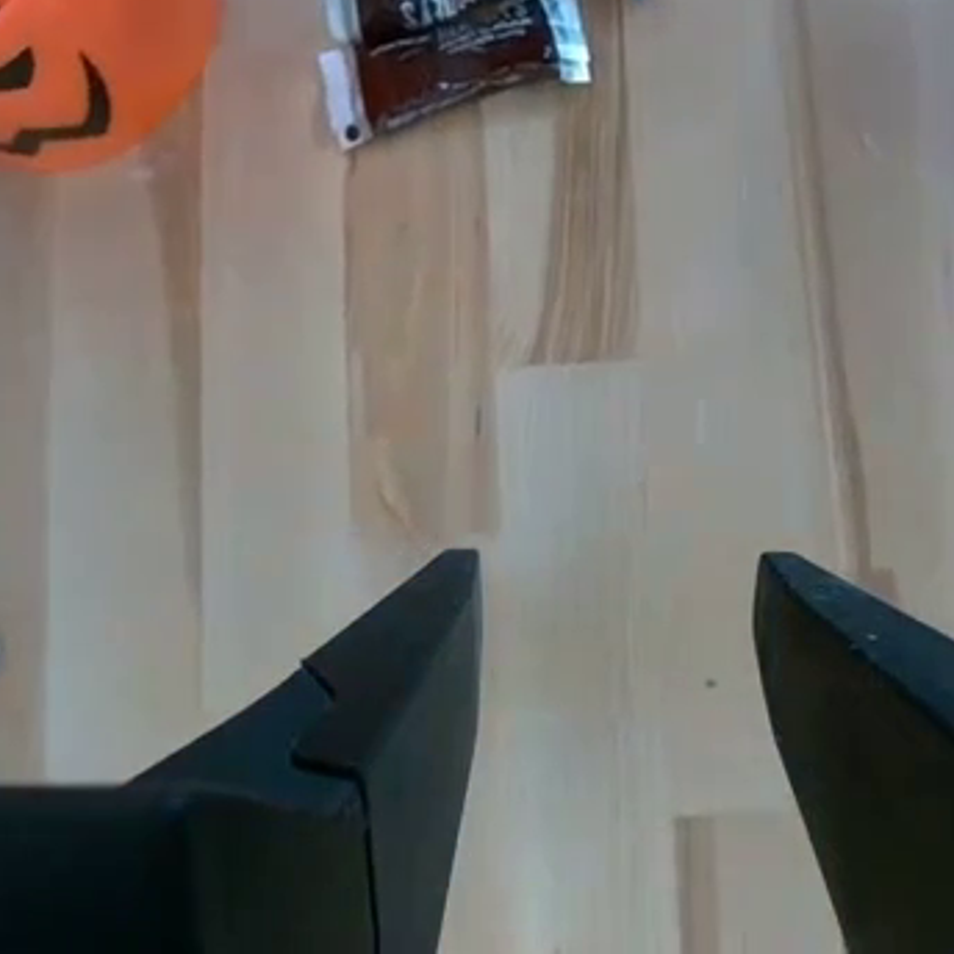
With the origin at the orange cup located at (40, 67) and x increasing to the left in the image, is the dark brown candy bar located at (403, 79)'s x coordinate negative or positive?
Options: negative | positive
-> negative
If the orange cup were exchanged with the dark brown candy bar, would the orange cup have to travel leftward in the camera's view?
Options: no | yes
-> no
